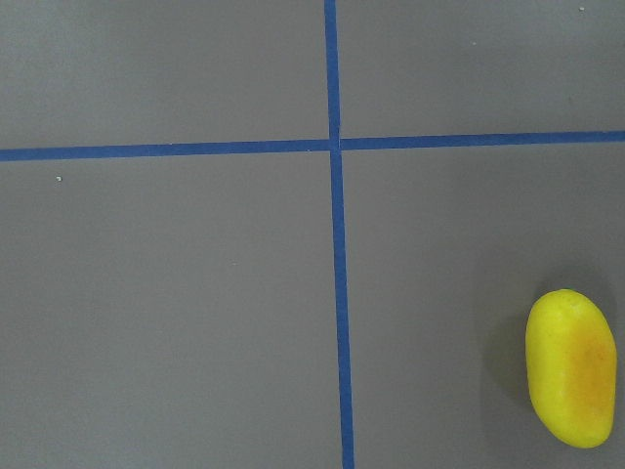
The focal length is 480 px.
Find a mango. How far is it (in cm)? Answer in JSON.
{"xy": [571, 367], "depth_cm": 35.0}
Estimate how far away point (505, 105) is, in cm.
40.1
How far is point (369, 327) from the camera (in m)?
0.39
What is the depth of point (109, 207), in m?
0.38
